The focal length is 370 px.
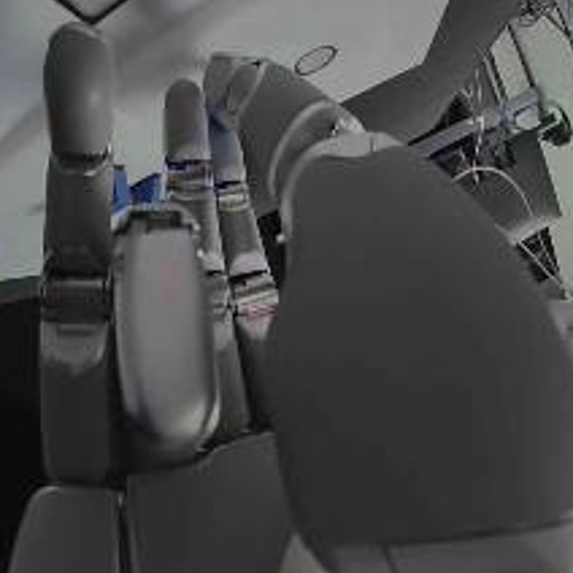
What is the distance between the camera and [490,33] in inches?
9.56

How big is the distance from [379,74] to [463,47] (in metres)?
0.098

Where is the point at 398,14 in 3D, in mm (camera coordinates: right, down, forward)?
(56, -109, 156)

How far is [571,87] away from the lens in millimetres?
2095

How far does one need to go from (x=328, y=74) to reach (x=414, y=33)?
0.059 meters

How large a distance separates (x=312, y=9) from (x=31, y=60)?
3.95 inches

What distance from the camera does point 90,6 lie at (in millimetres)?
62

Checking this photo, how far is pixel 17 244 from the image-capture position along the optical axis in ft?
0.753

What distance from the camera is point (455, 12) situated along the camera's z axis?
0.619 ft

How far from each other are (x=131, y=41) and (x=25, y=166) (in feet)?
0.227

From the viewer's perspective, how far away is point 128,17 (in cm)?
9.5

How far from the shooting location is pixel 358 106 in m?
0.301

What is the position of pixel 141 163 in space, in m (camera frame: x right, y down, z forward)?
(-0.083, -0.054, 0.194)

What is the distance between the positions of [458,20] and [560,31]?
301.4 cm

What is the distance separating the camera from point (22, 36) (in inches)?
3.07

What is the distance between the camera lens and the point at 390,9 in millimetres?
146

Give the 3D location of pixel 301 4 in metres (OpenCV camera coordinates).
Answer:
(0.005, -0.081, 0.114)
